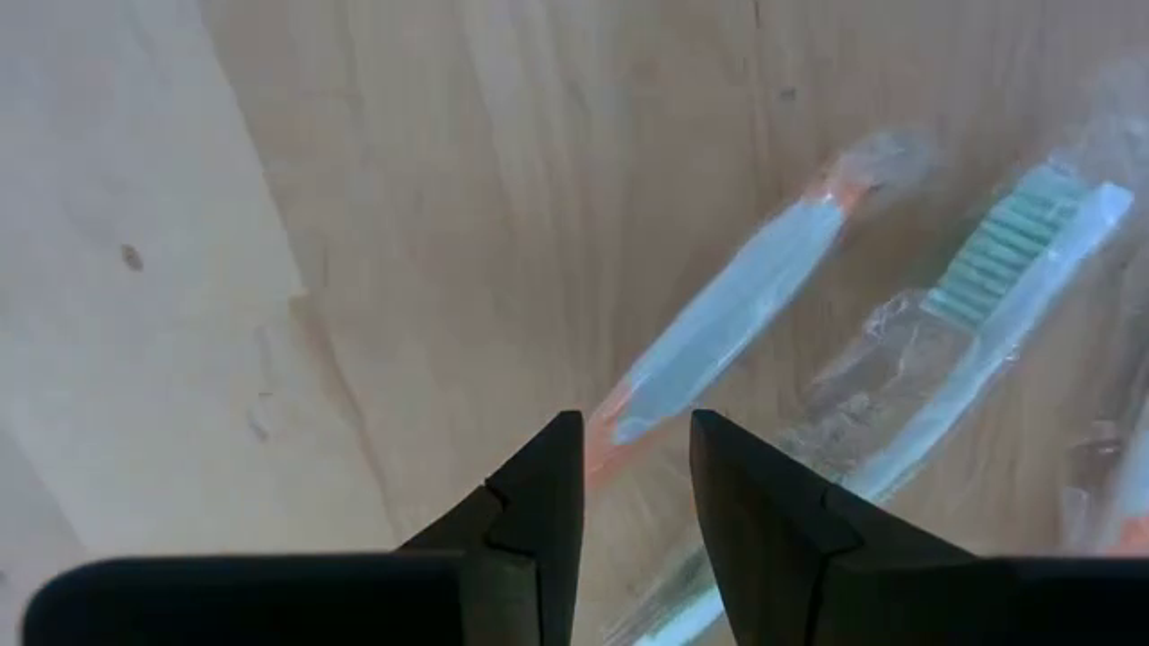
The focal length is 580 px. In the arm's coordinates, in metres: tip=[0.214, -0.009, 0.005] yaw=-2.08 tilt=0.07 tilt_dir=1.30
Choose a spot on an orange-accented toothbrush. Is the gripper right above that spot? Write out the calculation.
Orange-accented toothbrush: pixel (729, 323)
Where the gripper would land: (631, 389)
Error right in the image ≈ 0.019 m
Error up in the image ≈ 0.017 m
Image right, in the arm's axes = (cos(yaw), sin(yaw)) = (cos(-2.08), sin(-2.08)) = (-0.487, -0.873)
Image up, in the arm's axes = (-sin(yaw), cos(yaw)) = (0.873, -0.487)
Move = error right * image right + error up * image up = 0.019 * (-0.487, -0.873) + 0.017 * (0.873, -0.487) = (0.006, -0.025) m
Target = tip + move = (0.214, -0.009) + (0.006, -0.025) = (0.220, -0.034) m
Length of the move = sqrt(0.006^2 + (-0.025)^2) = 0.026 m
Lined up (within 0.02 m)? 0.026 >= 0.02, so no
